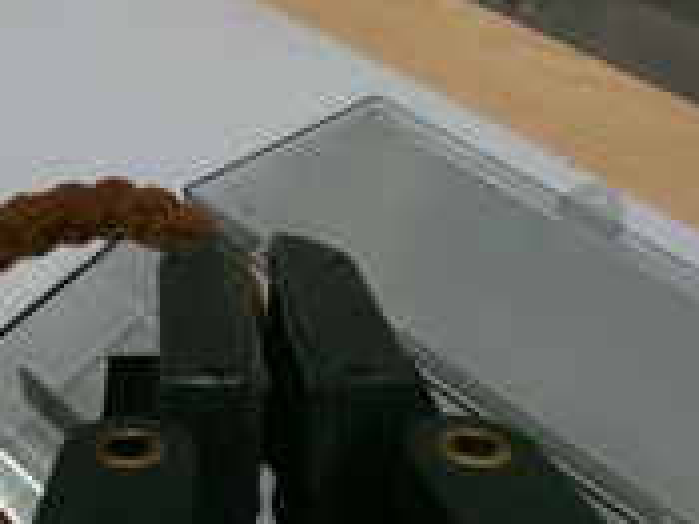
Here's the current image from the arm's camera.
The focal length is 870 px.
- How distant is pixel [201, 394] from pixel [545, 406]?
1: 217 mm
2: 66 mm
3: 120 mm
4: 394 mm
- 1
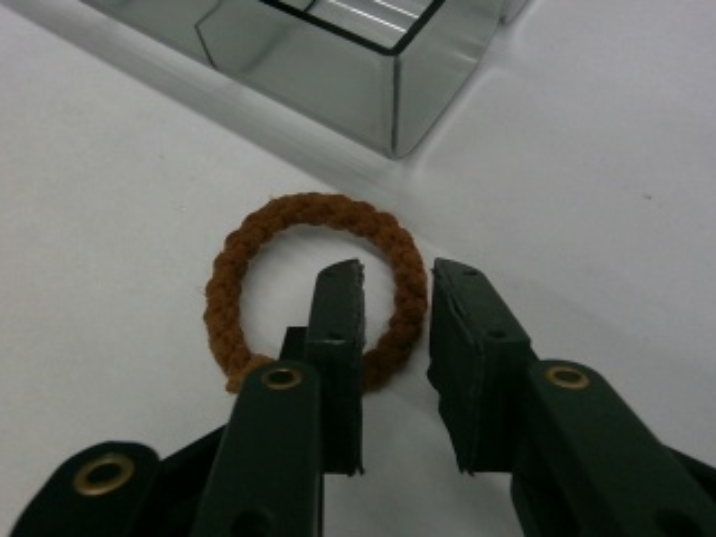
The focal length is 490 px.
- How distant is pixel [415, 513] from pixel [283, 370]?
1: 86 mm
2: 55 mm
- 2
